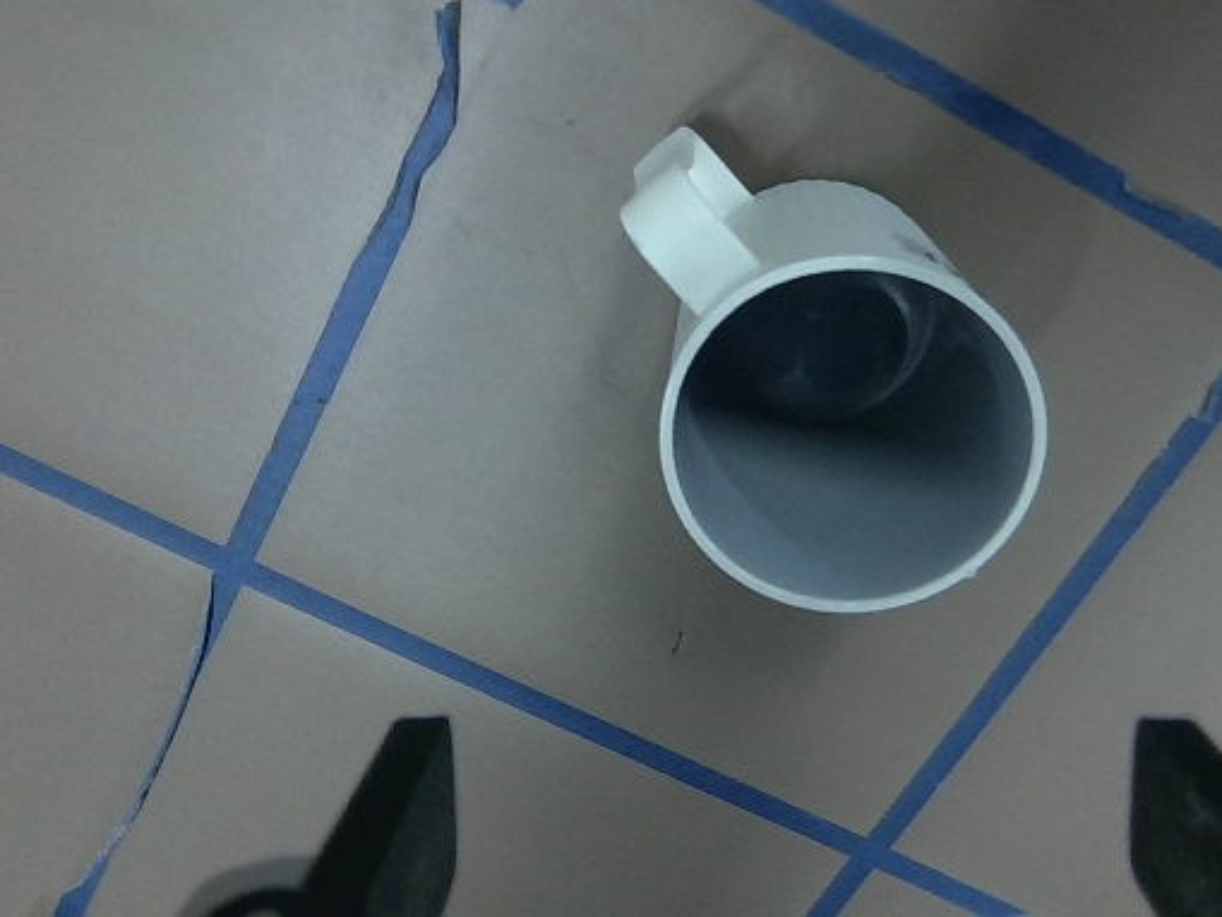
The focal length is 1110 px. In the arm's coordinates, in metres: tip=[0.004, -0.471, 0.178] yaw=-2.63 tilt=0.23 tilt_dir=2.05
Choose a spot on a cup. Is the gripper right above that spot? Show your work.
Cup: pixel (853, 426)
Going straight down, the gripper lands at: (743, 340)
Gap right in the image: about 0.034 m
Gap up in the image: about -0.027 m
Image right, in the arm's axes = (cos(yaw), sin(yaw)) = (cos(-2.63), sin(-2.63)) = (-0.872, -0.490)
Image up, in the arm's axes = (-sin(yaw), cos(yaw)) = (0.490, -0.872)
Move = gap right * image right + gap up * image up = 0.034 * (-0.872, -0.490) + (-0.027) * (0.490, -0.872) = (-0.043, 0.007) m
Goal = tip + move = (0.004, -0.471) + (-0.043, 0.007) = (-0.039, -0.464) m
Length of the move = sqrt((-0.043)^2 + 0.007^2) = 0.044 m
Lined up (within 0.02 m)? 0.044 >= 0.02, so no
